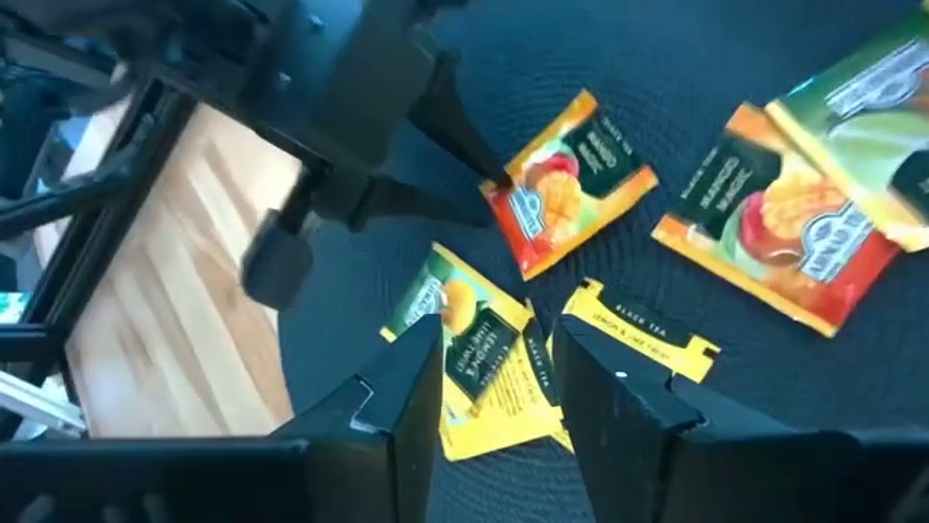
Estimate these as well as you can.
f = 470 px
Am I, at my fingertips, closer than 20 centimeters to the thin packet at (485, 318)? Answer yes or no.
yes
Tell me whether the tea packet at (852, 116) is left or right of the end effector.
My answer: right.
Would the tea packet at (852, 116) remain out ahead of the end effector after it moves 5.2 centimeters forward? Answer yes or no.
yes
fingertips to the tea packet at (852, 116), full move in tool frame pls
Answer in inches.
The hand-frame displacement from the fingertips to the tea packet at (852, 116) is 5.4 inches to the right, 1.7 inches up and 3.5 inches forward.
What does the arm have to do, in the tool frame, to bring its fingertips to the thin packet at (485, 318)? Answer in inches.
You'd move 0.1 inches to the right, 2.4 inches down and 5.0 inches forward.
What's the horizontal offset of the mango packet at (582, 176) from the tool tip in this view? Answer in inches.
It comes to 1.9 inches to the right.
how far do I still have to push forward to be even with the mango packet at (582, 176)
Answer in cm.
13.6 centimeters from the fingertips.
